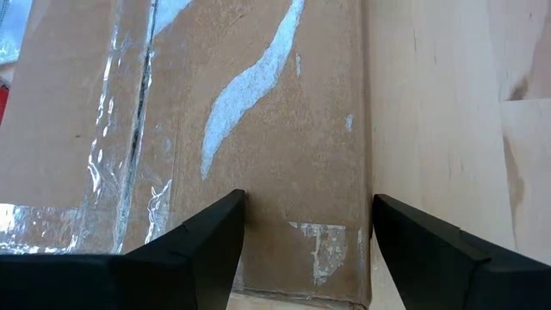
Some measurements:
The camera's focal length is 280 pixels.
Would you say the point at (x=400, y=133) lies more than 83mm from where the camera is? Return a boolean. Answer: True
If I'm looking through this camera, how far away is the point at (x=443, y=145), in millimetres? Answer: 151mm.
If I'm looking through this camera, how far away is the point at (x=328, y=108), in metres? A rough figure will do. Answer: 0.10m.
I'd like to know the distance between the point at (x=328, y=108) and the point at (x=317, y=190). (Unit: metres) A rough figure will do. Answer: 0.03m.
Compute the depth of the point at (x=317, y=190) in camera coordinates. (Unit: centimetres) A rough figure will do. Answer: 9cm.
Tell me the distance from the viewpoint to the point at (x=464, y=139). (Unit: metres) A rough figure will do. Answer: 0.15m.
